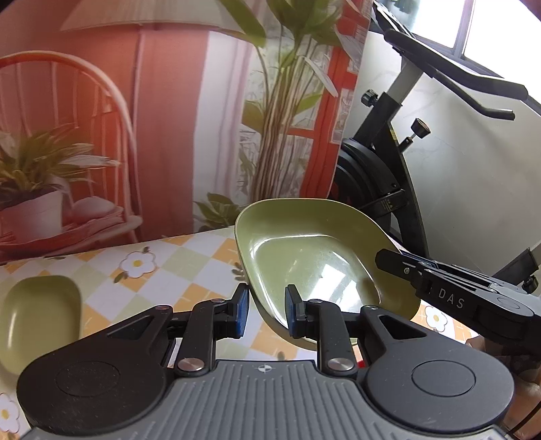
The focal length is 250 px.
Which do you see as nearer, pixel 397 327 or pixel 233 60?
pixel 397 327

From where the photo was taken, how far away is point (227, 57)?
1.198 ft

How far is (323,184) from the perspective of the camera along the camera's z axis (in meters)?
0.709

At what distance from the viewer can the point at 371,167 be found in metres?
0.707

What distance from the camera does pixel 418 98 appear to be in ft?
2.516

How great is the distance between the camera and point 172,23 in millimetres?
269

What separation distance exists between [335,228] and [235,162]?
1.122ft

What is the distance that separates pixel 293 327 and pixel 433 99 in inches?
39.12

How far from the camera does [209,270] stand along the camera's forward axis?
368 mm

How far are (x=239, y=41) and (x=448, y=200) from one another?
0.884 metres

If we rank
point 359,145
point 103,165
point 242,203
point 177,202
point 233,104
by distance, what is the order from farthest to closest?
point 359,145 → point 242,203 → point 177,202 → point 233,104 → point 103,165

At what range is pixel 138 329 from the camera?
3.01 inches

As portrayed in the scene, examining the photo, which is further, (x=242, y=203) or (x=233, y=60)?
(x=242, y=203)

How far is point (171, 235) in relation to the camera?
54.4 centimetres

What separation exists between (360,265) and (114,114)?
1.304 feet

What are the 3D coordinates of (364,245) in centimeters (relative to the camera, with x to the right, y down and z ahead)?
(9.1, 2.4, 23.5)

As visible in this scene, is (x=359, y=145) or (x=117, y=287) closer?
(x=117, y=287)

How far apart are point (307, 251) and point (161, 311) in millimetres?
156

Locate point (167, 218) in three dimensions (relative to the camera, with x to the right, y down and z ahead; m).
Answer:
(-0.221, -0.005, 0.517)

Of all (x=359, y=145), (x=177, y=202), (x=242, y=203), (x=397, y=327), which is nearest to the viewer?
(x=397, y=327)

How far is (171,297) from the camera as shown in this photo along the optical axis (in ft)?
1.042

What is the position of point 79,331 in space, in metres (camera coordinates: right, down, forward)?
(-0.233, 0.133, 0.221)

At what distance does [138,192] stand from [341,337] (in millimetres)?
474
